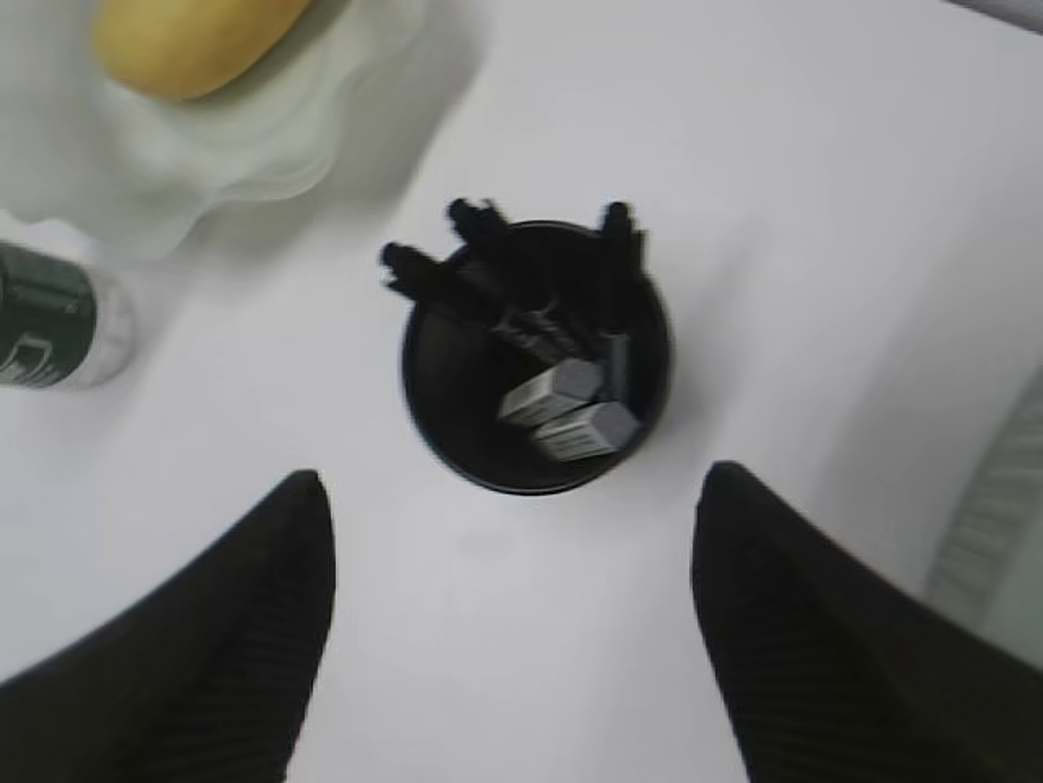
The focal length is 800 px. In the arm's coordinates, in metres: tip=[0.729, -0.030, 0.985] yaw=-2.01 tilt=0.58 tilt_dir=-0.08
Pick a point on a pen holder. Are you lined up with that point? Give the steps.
Pen holder: pixel (458, 371)
Going straight down, the gripper lands at: (622, 478)
Gap right in the image ≈ -0.052 m
Gap up in the image ≈ 0.040 m
Image right, in the arm's axes = (cos(yaw), sin(yaw)) = (cos(-2.01), sin(-2.01)) = (-0.425, -0.905)
Image up, in the arm's axes = (-sin(yaw), cos(yaw)) = (0.905, -0.425)
Move = gap right · image right + gap up · image up = -0.052 · (-0.425, -0.905) + 0.040 · (0.905, -0.425) = (0.058, 0.030) m
Target = tip + move = (0.729, -0.030) + (0.058, 0.030) = (0.787, 0.000) m
Distance to move = √(0.058² + 0.030²) = 0.065 m
Lined up (within 0.02 m)? 0.065 ≥ 0.02, so no
